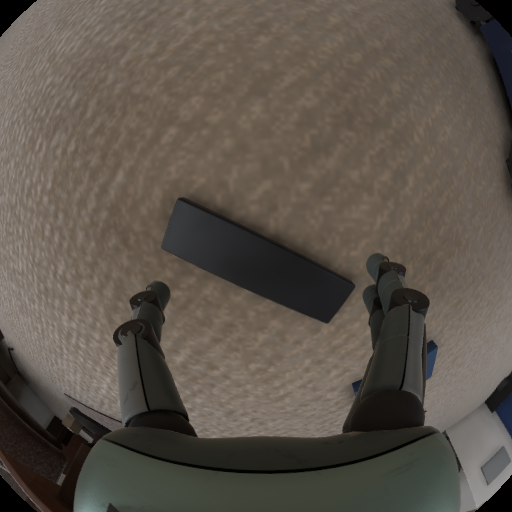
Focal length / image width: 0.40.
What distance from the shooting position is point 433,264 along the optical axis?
176 mm

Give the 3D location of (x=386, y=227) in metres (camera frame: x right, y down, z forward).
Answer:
(0.126, -0.027, 0.167)

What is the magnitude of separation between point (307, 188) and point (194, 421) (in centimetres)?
45.7

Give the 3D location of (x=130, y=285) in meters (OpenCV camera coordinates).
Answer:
(-0.143, 0.034, 0.200)

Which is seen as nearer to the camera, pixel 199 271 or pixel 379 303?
pixel 379 303

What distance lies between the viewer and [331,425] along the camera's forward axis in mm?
300

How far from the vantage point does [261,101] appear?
0.136 metres

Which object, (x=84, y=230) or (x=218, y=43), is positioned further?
(x=84, y=230)

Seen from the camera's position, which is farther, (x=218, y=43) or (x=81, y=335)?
(x=81, y=335)

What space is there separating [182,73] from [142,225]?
15.4cm

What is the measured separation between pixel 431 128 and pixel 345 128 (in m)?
0.112

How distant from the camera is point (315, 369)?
0.231m

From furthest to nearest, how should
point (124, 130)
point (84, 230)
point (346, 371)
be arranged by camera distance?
point (346, 371), point (84, 230), point (124, 130)

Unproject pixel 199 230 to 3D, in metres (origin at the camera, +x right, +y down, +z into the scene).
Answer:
(-0.047, -0.021, 0.164)

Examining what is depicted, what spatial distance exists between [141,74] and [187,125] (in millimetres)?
92

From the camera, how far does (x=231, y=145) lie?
151mm

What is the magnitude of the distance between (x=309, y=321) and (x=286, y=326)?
0.025m

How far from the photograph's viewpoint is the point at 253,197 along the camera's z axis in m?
0.165

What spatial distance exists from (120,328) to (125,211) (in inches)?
5.59

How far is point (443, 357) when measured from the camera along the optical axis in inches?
9.25

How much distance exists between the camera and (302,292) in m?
0.179

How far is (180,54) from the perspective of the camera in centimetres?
11.7

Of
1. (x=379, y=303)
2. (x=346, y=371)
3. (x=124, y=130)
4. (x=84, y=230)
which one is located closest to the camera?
(x=379, y=303)
